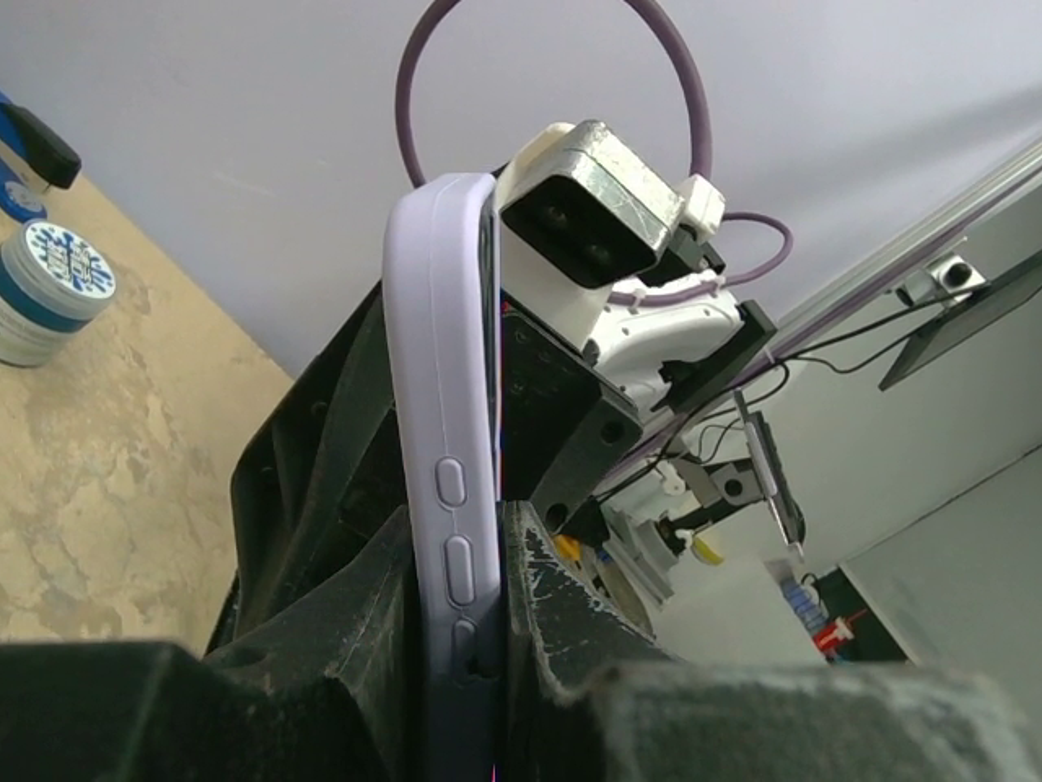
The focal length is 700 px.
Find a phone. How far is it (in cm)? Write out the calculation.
Position in the image: (440, 284)
Edge pixels: (406, 479), (499, 476)
Apparent size = √((499 − 406)² + (479 − 476)²) = 93 px
Physical size ≈ 1.2 cm
Depth = focal length × physical size ÷ apparent size = 700 × 1.2 ÷ 93 = 9.0 cm
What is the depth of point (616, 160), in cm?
20.0
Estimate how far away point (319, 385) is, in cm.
22.1
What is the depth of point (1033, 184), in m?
0.743
